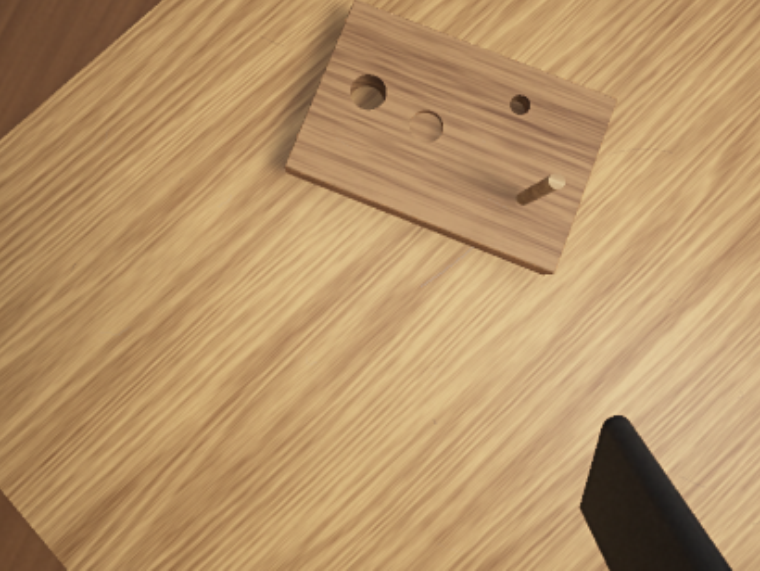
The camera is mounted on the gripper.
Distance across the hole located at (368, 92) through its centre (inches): 0.6
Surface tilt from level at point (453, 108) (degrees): 0
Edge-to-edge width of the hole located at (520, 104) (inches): 0.3
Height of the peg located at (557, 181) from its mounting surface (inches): 1.3
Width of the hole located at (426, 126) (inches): 0.5
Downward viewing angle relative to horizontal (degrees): 85
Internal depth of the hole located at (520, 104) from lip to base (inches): 0.3
